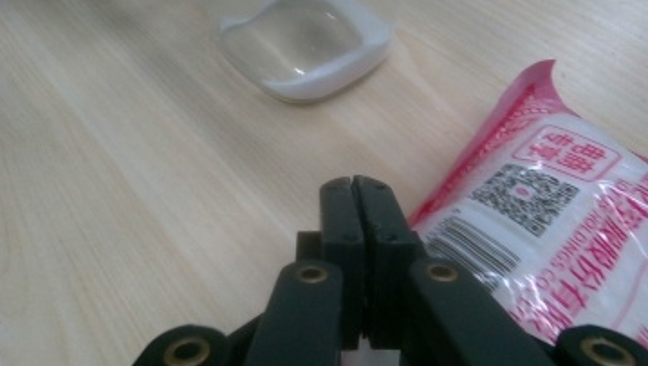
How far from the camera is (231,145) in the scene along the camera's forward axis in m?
0.158

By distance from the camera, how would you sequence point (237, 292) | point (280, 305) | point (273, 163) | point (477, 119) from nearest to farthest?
1. point (280, 305)
2. point (237, 292)
3. point (273, 163)
4. point (477, 119)

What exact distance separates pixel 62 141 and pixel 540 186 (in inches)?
6.63

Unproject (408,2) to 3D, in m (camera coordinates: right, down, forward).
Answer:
(0.049, -0.104, 0.225)

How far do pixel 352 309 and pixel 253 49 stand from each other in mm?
144

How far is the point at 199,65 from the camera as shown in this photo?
0.178 meters

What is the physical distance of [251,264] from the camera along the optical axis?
13.4cm

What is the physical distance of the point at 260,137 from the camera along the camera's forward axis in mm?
162

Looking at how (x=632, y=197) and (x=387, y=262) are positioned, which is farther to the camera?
(x=632, y=197)

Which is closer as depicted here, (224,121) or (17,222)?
(17,222)

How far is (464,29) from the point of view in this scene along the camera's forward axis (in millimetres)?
220

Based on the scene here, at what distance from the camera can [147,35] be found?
0.185m

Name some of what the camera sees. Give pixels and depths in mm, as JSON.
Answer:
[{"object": "square code", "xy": [526, 197], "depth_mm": 112}]

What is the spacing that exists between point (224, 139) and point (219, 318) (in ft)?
0.232

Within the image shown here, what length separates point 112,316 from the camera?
119mm

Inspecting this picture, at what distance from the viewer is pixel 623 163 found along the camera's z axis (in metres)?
0.121

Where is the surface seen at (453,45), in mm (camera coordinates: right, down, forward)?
(69, -74, 211)
